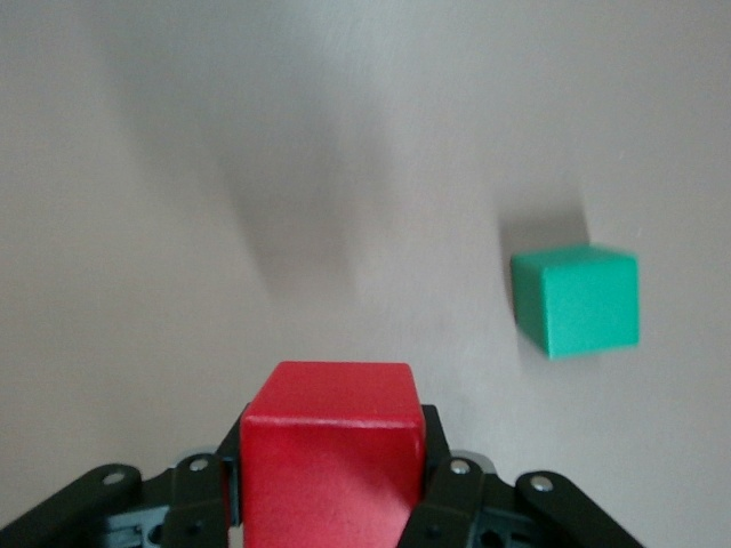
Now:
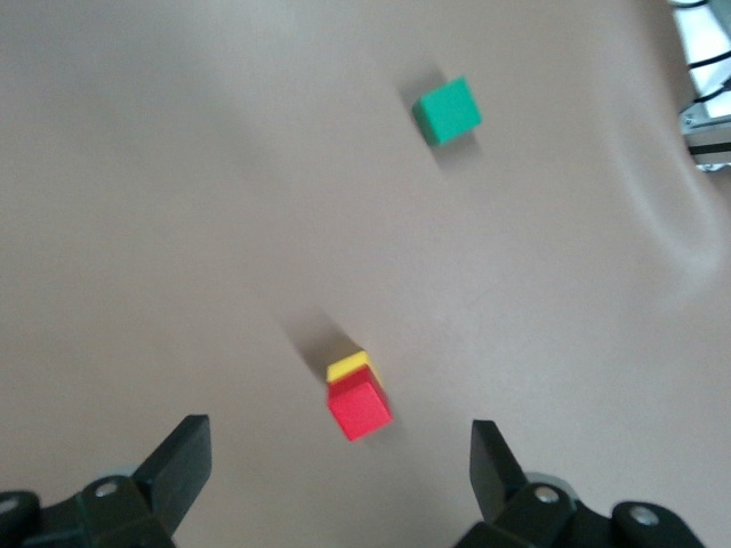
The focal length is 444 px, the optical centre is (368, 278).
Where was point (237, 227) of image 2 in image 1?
[155, 352]
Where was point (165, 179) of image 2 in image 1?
[56, 240]
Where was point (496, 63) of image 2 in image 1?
[681, 230]
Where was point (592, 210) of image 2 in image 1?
out of view
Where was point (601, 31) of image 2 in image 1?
out of view
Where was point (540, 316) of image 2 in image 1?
out of view
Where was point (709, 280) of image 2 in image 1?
out of view
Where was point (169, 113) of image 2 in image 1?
[93, 134]
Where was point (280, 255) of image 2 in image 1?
[214, 415]
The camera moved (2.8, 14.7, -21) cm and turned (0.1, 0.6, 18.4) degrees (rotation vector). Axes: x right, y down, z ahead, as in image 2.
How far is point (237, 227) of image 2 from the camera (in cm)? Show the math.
Same point in image 1: (155, 352)
Lens distortion: small
With the camera's turn undone = (155, 352) rotated by (-0.1, -0.6, -18.4) degrees = (184, 418)
Parallax in y = 418 - 227 = 191 px
Pixels from centre = 418 - 278 = 140 px
Depth = (focal length * move down - pixels from centre * move ahead) / parallax = (444 * 14.7 - 140 * (-21)) / 191 = (6526.8 - (-2940)) / 191 = 9466.8 / 191 = 49.6 cm
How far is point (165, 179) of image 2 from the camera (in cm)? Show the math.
Same point in image 1: (56, 240)
Lens distortion: small
With the camera's turn undone = (56, 240) rotated by (-0.1, -0.6, -18.4) degrees = (53, 342)
Parallax in y = 342 - 179 = 163 px
Pixels from centre = 342 - 278 = 64 px
Depth = (focal length * move down - pixels from centre * move ahead) / parallax = (444 * 14.7 - 64 * (-21)) / 163 = (6526.8 - (-1344)) / 163 = 7870.8 / 163 = 48.3 cm
